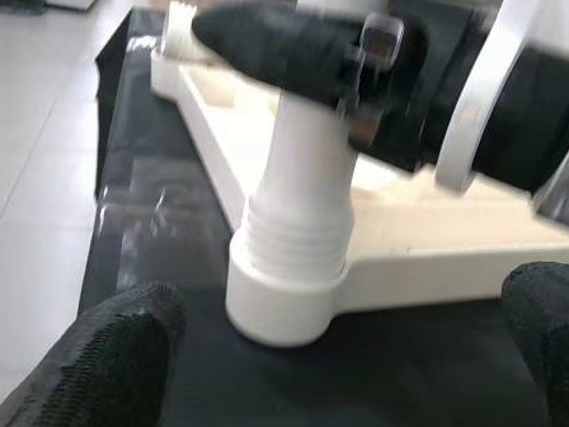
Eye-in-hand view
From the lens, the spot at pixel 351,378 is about 9.4 inches away.
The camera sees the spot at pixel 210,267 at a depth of 11.6 inches.
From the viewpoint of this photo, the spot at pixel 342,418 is 8.6 inches away.
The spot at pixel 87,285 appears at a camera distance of 10.5 inches.
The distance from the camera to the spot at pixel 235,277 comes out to 10.0 inches.
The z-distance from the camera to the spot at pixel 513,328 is 3.6 inches.
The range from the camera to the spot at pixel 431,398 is 9.3 inches.
